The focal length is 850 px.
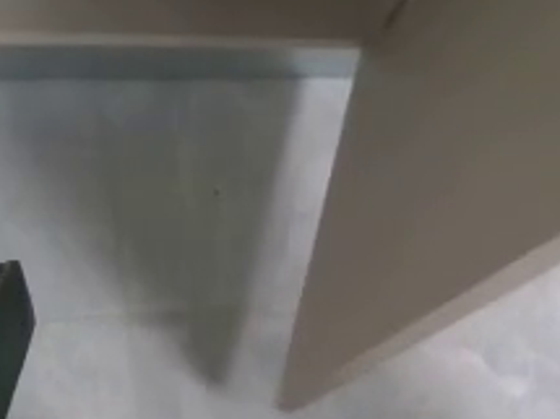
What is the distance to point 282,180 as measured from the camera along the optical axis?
3.157 feet

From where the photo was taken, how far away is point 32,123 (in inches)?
35.55

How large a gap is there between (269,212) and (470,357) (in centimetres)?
27.7

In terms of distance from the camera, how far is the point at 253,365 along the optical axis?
860mm

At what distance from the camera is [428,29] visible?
67.7 centimetres

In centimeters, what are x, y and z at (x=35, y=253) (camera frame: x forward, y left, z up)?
(84.1, 24.3, -4.5)

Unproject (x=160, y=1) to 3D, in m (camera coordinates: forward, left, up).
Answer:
(0.856, 0.117, 0.200)

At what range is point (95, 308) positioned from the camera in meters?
0.840

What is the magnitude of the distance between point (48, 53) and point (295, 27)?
247mm

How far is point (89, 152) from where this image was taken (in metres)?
0.910

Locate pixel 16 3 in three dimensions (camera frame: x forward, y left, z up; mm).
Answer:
(802, 240, 185)

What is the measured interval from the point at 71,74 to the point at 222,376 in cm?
36.6

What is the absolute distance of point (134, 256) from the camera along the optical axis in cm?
87.6

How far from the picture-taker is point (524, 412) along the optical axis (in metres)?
0.922

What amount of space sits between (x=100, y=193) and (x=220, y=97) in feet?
0.617

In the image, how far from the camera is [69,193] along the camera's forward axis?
2.898 ft

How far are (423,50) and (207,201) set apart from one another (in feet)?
1.130
